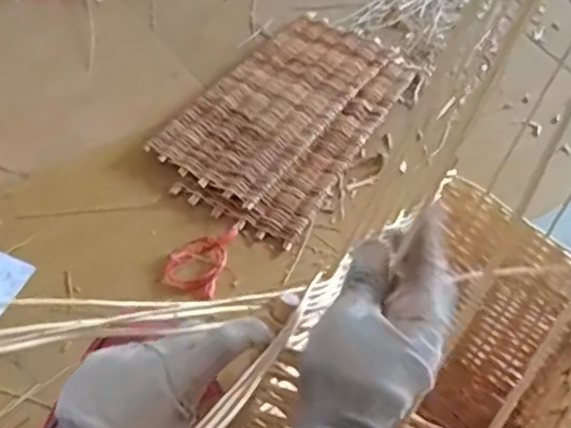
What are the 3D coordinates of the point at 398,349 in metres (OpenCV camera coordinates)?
(0.062, 0.076, 0.372)

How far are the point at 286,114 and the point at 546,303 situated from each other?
627mm

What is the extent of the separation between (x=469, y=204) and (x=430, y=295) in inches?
24.95

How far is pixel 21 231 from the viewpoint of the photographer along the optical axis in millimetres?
1163

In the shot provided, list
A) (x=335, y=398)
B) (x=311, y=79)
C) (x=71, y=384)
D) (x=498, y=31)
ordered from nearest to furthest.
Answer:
(x=335, y=398) → (x=71, y=384) → (x=311, y=79) → (x=498, y=31)

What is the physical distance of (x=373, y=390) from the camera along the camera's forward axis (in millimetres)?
367

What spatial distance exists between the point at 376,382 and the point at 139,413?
0.484ft

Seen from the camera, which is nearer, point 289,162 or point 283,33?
point 289,162

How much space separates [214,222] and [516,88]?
75.8 centimetres

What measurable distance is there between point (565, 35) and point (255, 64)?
800 millimetres

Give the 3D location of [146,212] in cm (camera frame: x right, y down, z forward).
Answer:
(-25.6, -0.3, 121.6)

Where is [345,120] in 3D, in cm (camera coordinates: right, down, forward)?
(12.3, -19.4, 138.4)

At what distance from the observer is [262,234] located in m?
1.204

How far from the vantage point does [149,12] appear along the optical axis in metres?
1.570

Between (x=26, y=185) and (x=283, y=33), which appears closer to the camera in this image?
(x=26, y=185)

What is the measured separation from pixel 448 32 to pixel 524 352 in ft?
2.982

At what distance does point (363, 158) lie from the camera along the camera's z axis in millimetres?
1342

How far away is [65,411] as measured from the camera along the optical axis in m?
0.404

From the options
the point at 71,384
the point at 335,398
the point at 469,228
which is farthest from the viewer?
the point at 469,228

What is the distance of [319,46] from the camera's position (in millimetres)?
1509

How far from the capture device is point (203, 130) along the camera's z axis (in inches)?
51.43

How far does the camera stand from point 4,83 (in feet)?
4.672

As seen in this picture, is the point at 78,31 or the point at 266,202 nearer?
the point at 266,202
